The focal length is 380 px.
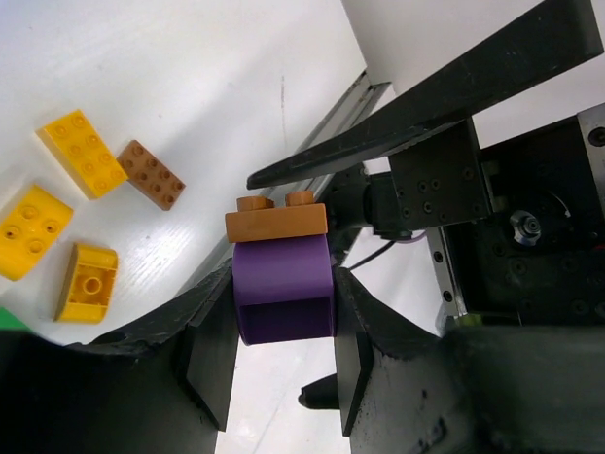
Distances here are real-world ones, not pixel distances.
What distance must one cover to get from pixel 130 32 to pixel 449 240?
13.02 inches

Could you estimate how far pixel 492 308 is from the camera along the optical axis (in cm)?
17.6

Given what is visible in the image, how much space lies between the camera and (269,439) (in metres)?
0.467

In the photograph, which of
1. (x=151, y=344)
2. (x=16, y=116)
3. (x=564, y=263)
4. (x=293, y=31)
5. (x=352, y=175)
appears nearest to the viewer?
(x=151, y=344)

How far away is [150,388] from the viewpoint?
0.196ft

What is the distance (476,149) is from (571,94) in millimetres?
569

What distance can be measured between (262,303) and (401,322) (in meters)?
0.056

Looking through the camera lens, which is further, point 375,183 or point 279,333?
point 375,183

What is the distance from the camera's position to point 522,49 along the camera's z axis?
116mm

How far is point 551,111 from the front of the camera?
608mm

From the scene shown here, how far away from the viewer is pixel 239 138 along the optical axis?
1.440ft

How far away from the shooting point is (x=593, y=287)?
131 millimetres

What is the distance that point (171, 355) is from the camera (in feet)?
0.229

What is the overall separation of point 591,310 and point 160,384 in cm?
14.4

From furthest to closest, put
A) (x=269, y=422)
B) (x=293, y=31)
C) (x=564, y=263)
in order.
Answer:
(x=293, y=31) > (x=269, y=422) > (x=564, y=263)

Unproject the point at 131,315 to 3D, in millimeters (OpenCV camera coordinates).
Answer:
(-153, 79, 340)

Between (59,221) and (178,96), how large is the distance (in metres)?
0.176

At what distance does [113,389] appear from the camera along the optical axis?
0.167 feet

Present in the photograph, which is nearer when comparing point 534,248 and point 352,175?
point 534,248

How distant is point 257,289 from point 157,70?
0.319 m

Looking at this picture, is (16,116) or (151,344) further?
(16,116)

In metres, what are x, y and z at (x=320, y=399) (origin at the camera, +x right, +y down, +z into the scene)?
(0.007, 0.068, 0.149)

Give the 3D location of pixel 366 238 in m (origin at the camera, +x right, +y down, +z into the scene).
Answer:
(0.107, 0.020, 0.643)
